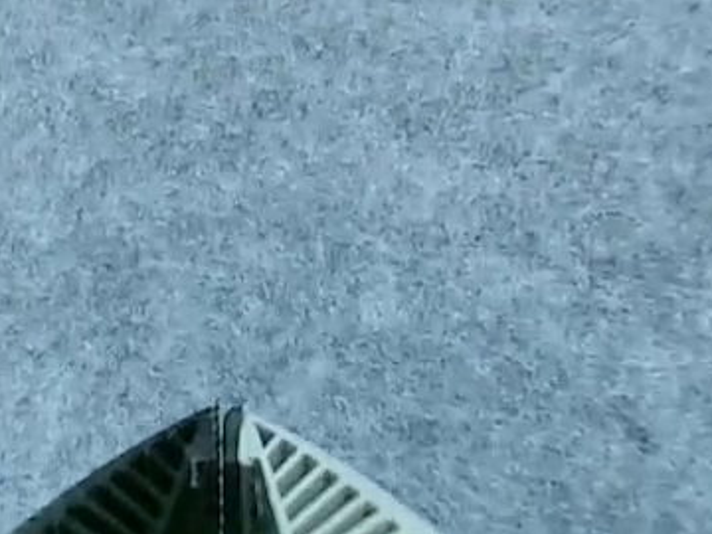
**How far is the spot at pixel 14,143 from me, looking through this camera? Give it in mm.**
217mm

**Compared to the spot at pixel 222,531, how much farther from the lens is the spot at pixel 616,487? Give it in mm.**
33mm

**The spot at pixel 123,218 is how far from the spot at pixel 293,204? Give it in mm.**
42mm

**What's the distance to the spot at pixel 293,204 from the camera position? Give it in mm.**
188mm

